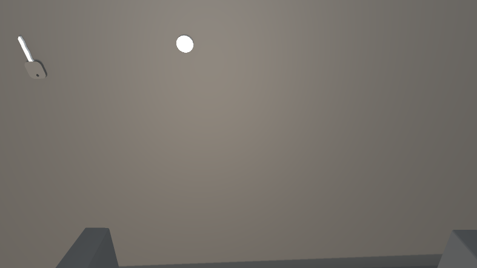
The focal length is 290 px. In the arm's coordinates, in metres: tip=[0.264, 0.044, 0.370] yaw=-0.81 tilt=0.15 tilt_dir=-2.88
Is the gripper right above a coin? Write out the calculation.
Coin: pixel (185, 43)
Going straight down, the gripper lands at: (269, 14)
Gap right in the image ≈ -0.101 m
Gap up in the image ≈ -0.035 m
Image right, in the arm's axes = (cos(yaw), sin(yaw)) = (cos(-0.81), sin(-0.81)) = (0.689, -0.724)
Image up, in the arm's axes = (-sin(yaw), cos(yaw)) = (0.724, 0.689)
Move = gap right · image right + gap up · image up = -0.101 · (0.689, -0.724) + (-0.035) · (0.724, 0.689) = (-0.095, 0.049) m
Goal = tip + move = (0.264, 0.044) + (-0.095, 0.049) = (0.169, 0.093) m
Length of the move = √((-0.095)² + 0.049²) = 0.107 m
Lined up (within 0.02 m)? 0.107 ≥ 0.02, so no
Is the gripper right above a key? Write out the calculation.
Key: pixel (33, 64)
Going straight down, the gripper lands at: (269, 14)
Gap right in the image ≈ -0.312 m
Gap up in the image ≈ -0.066 m
Image right, in the arm's axes = (cos(yaw), sin(yaw)) = (cos(-0.81), sin(-0.81)) = (0.689, -0.724)
Image up, in the arm's axes = (-sin(yaw), cos(yaw)) = (0.724, 0.689)
Move = gap right · image right + gap up · image up = -0.312 · (0.689, -0.724) + (-0.066) · (0.724, 0.689) = (-0.263, 0.180) m
Goal = tip + move = (0.264, 0.044) + (-0.263, 0.180) = (0.001, 0.224) m
Length of the move = √((-0.263)² + 0.180²) = 0.319 m
Lined up (within 0.02 m)? 0.319 ≥ 0.02, so no
